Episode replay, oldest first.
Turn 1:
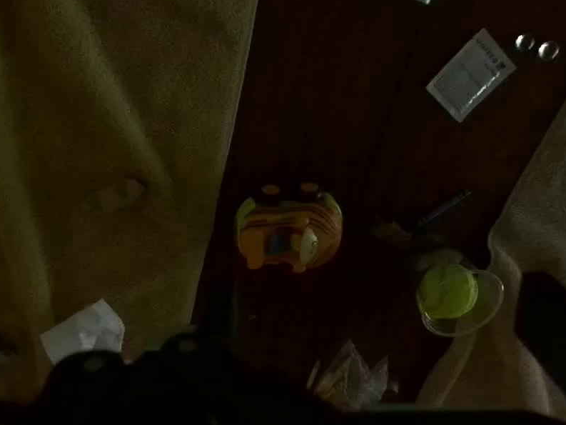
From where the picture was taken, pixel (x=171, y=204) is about 567 millimeters away.
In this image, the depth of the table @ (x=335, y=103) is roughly 554 millimeters.
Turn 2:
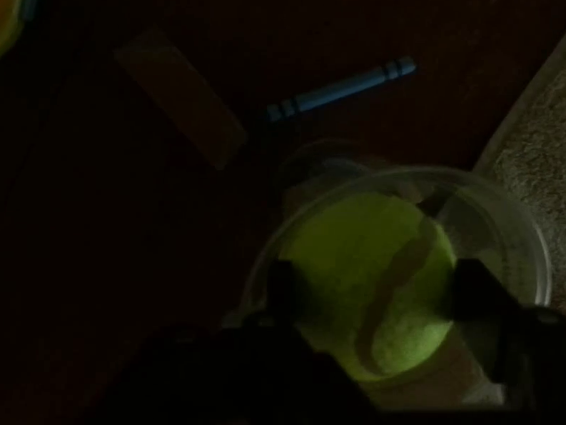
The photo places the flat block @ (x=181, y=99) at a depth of 221 millimeters.
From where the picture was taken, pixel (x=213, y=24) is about 235 millimeters away.
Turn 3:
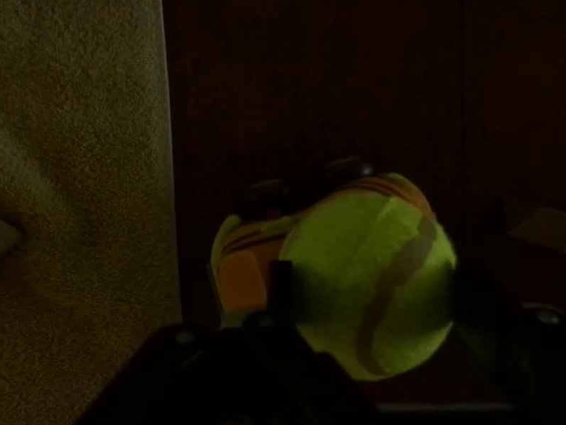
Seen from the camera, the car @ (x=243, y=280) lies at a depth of 243 millimeters.
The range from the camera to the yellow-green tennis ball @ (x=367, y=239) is 164 millimeters.
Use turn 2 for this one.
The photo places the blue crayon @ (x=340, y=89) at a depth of 247 millimeters.
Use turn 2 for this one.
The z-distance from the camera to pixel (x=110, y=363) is 264 millimeters.
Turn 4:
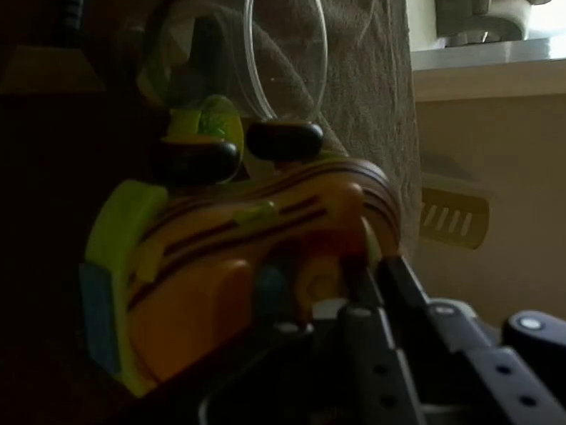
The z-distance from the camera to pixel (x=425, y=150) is 1390 millimeters.
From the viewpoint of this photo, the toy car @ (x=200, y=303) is 143 millimeters away.
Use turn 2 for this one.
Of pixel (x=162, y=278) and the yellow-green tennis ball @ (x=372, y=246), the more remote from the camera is pixel (x=162, y=278).
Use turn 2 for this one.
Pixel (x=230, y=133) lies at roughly 231 millimeters from the camera.
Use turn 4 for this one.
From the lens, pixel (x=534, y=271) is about 1422 millimeters away.
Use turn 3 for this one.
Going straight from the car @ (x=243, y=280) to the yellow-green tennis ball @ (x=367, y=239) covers 94 millimeters.
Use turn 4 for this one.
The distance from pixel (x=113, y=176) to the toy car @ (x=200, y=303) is 200 millimeters.
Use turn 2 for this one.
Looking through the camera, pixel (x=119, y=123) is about 238 millimeters away.
